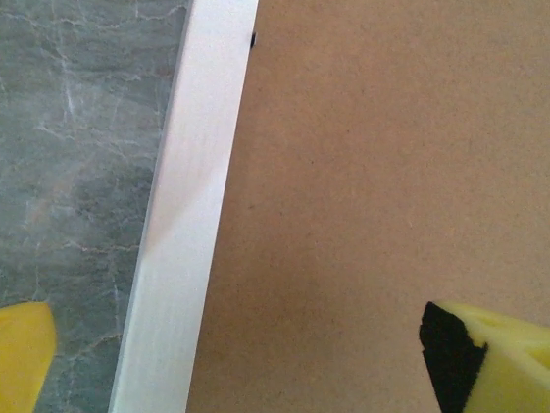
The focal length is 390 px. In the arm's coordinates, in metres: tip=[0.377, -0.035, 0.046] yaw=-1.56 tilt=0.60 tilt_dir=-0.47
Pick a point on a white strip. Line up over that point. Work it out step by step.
White strip: at (156, 358)
Spot straight below the gripper: (205, 291)
Error right in the picture: about -0.017 m
Error up in the picture: about -0.014 m
Picture right, in the arm's axes = (cos(yaw), sin(yaw)) = (cos(-1.56), sin(-1.56)) = (0.011, -1.000)
Picture up, in the arm's axes = (-sin(yaw), cos(yaw)) = (1.000, 0.011)
Move = error right * picture right + error up * picture up = -0.017 * (0.011, -1.000) + (-0.014) * (1.000, 0.011) = (-0.014, 0.017) m
New position = tip + move = (0.377, -0.035) + (-0.014, 0.017) = (0.363, -0.018) m
Length of the move = sqrt((-0.014)^2 + 0.017^2) = 0.022 m
Lined up before moving (within 0.02 m)? 0.022 >= 0.02, so no
